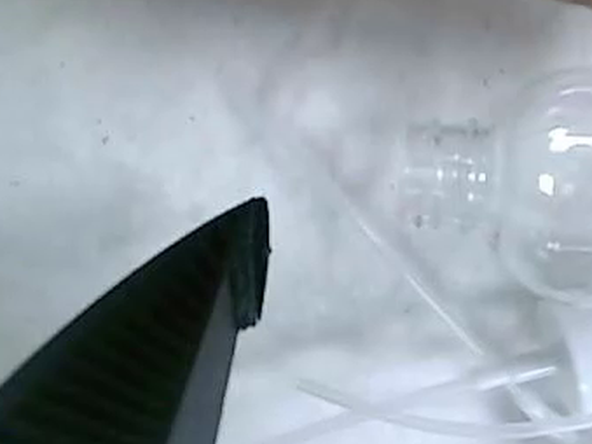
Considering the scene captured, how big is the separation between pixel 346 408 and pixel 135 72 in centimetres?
8.6

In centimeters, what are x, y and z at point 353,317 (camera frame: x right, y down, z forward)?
(1.2, 2.0, 17.2)

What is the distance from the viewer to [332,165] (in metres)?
0.161

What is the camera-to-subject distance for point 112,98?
0.526 feet

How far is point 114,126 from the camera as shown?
0.532 ft

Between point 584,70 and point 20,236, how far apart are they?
0.121 meters

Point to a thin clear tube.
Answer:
(491, 430)

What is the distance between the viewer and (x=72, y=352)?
106 mm

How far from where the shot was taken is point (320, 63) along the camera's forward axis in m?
0.155

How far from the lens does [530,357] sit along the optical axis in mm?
171

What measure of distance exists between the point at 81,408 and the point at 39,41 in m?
0.088

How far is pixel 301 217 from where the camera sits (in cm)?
16.6

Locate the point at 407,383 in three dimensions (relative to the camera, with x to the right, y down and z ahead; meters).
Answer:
(0.025, 0.035, 0.176)

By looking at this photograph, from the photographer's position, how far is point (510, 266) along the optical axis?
0.540 ft

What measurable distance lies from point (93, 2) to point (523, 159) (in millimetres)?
91
